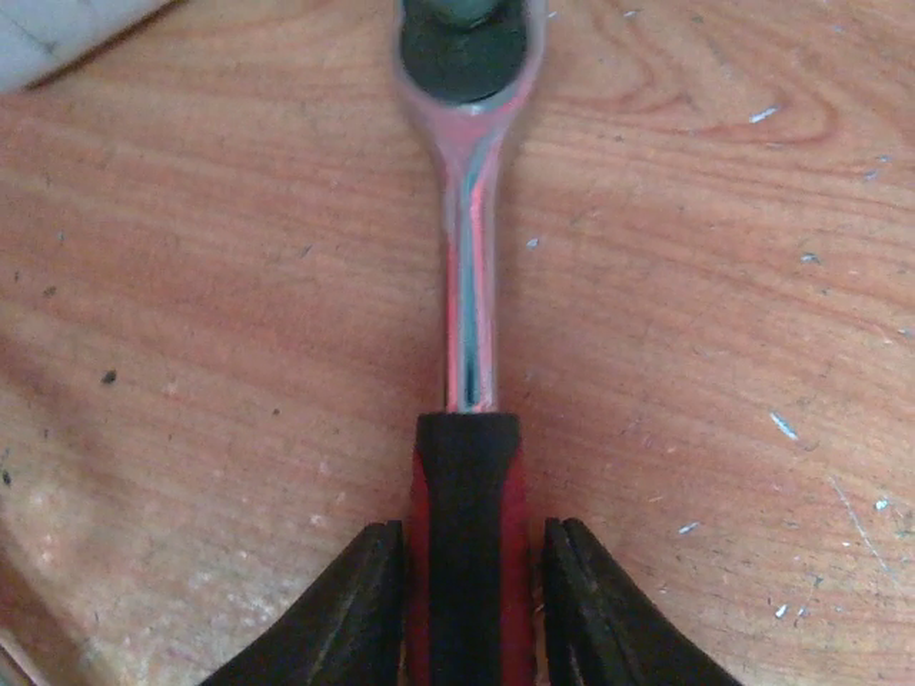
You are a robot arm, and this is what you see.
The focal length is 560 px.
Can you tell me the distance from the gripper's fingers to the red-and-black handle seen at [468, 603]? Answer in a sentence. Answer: The red-and-black handle seen at [468, 603] sits 1.5cm from the gripper's fingertips.
